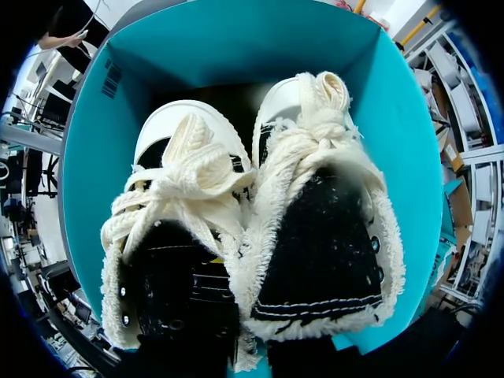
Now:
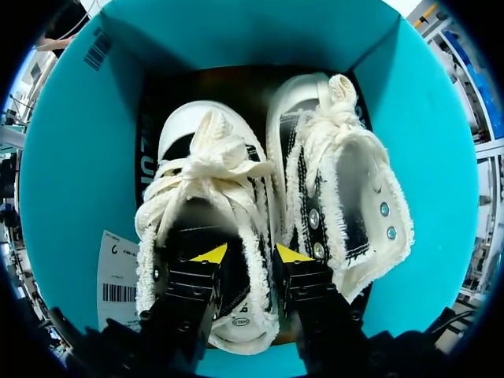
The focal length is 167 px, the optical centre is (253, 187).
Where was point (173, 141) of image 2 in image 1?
moved
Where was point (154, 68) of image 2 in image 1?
[159, 88]
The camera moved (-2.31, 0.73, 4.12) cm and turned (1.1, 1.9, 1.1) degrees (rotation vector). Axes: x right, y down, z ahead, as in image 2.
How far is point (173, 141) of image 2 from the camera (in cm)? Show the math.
In image 1: it moved, so can't triangulate
Depth ≈ 11.2 cm
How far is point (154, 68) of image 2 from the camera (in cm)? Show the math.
In image 1: (159, 88)
Lens distortion: too large to triangulate
Depth ≈ 13.5 cm
